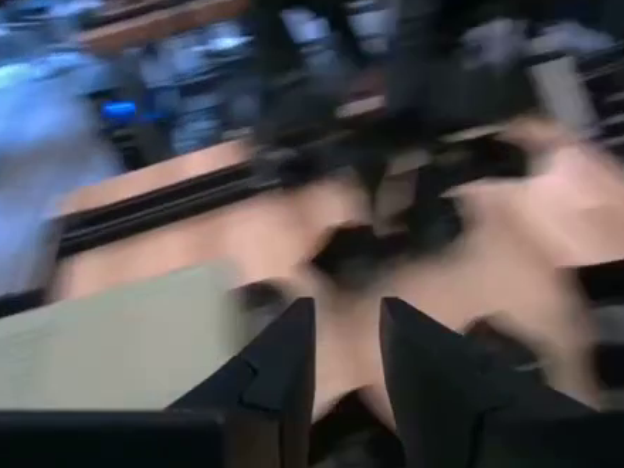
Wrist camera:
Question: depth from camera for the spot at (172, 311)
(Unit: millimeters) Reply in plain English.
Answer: The spot at (172, 311) sits 316 mm from the camera.

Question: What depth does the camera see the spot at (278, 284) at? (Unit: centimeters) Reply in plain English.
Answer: Relative to the camera, the spot at (278, 284) sits at a depth of 51.1 cm.

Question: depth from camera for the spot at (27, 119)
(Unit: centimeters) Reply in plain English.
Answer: The spot at (27, 119) sits 377.6 cm from the camera.

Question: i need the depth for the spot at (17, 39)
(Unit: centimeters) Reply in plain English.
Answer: Seen from the camera, the spot at (17, 39) lies at a depth of 400.0 cm.

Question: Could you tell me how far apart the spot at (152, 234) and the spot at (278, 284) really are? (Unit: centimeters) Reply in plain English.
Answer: The estimated distance from the spot at (278, 284) to the spot at (152, 234) is 24.8 cm.

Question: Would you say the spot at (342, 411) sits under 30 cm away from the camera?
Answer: no

